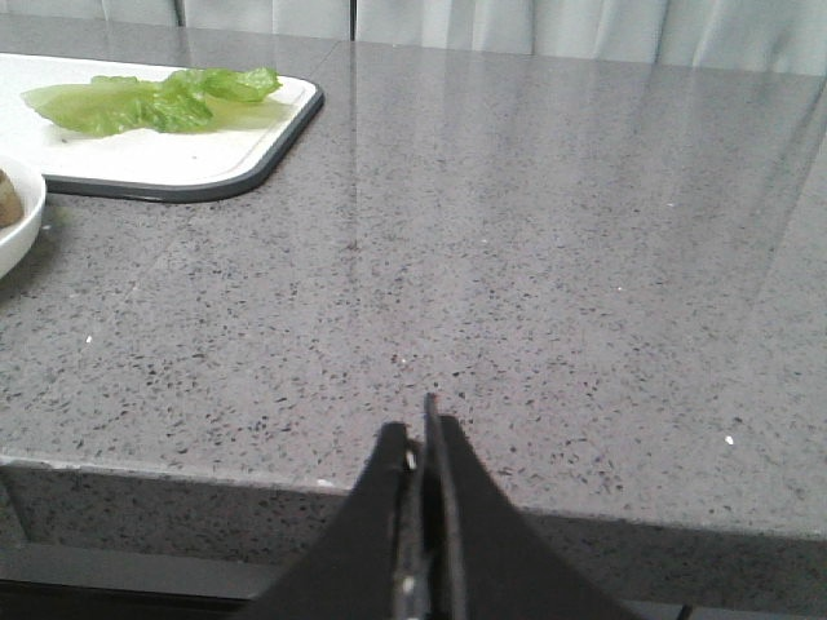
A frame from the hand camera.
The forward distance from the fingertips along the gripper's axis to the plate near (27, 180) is 0.21 m.
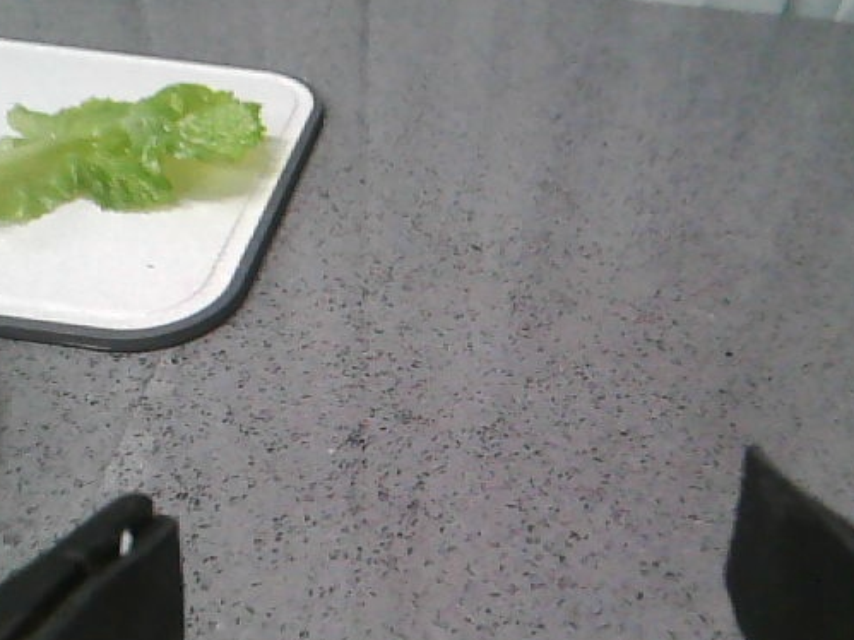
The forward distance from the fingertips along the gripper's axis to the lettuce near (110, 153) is 0.31 m.
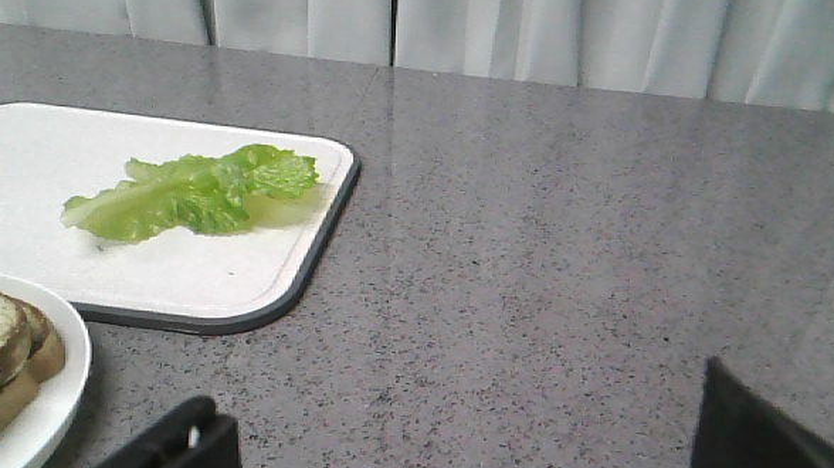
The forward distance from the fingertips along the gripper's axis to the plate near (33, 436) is 0.15 m.
